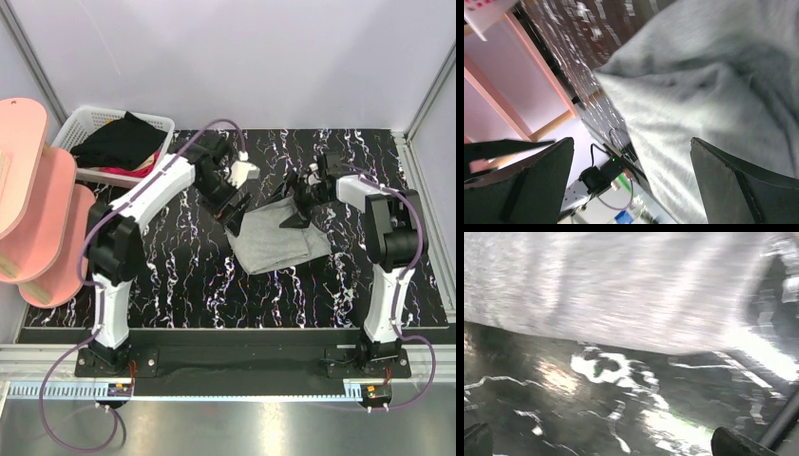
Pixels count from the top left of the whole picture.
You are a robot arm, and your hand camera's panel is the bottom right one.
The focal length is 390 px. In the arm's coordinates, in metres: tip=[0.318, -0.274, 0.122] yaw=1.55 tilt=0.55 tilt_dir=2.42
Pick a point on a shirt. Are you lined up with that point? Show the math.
Shirt: at (586, 243)
Where the gripper would land: (539, 343)
Error right in the picture: about 0.024 m
Error up in the picture: about 0.062 m
Picture right, in the arm's axes = (cos(yaw), sin(yaw)) = (cos(1.55), sin(1.55)) = (0.021, 1.000)
Picture up, in the arm's axes = (-sin(yaw), cos(yaw)) = (-1.000, 0.021)
Move = error right * picture right + error up * picture up = 0.024 * (0.021, 1.000) + 0.062 * (-1.000, 0.021) = (-0.061, 0.025) m
New position = tip + move = (0.318, -0.274) + (-0.061, 0.025) = (0.257, -0.249) m
Length of the move = sqrt((-0.061)^2 + 0.025^2) = 0.066 m
Lined up (within 0.02 m)? 0.066 >= 0.02, so no
